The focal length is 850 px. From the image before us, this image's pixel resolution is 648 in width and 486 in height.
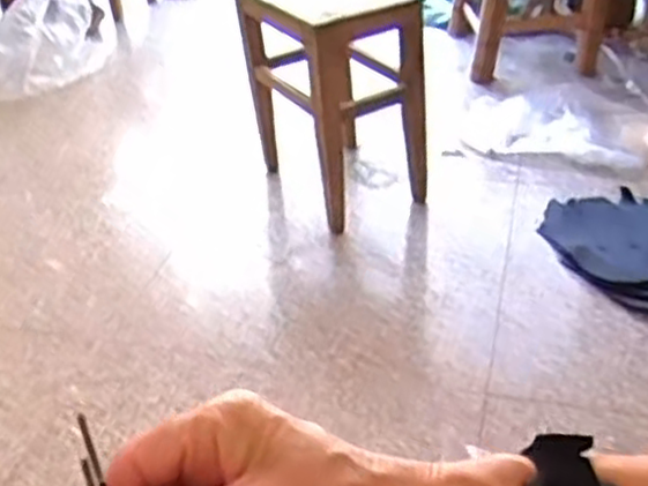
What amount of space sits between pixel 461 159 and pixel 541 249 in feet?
1.14

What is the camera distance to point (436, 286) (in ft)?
4.63

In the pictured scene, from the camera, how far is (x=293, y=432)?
30.6cm

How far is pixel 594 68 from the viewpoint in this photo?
2069mm

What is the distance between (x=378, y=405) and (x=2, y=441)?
52.0 centimetres

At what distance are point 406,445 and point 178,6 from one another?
2069 mm

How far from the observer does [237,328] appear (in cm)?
136.7

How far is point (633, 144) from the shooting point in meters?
1.75

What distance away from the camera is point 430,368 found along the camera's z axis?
1.25 m

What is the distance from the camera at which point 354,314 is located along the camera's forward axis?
136.7cm

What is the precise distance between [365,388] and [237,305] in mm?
297

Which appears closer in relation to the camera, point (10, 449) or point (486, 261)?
point (10, 449)

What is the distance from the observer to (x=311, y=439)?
305 mm

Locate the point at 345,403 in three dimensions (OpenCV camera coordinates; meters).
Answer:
(0.031, 0.226, 1.201)

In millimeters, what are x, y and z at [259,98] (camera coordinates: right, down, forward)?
(-128, -285, 1664)

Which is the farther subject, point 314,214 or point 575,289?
point 314,214

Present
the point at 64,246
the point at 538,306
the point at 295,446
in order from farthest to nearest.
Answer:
the point at 64,246 → the point at 538,306 → the point at 295,446

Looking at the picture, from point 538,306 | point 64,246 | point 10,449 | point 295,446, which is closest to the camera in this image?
point 295,446

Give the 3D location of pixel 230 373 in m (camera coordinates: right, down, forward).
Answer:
(-0.138, 0.192, 1.252)

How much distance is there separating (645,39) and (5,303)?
1.67m

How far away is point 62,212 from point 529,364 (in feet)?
3.12

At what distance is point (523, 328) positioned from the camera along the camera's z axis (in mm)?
1325

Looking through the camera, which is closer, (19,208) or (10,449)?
(10,449)
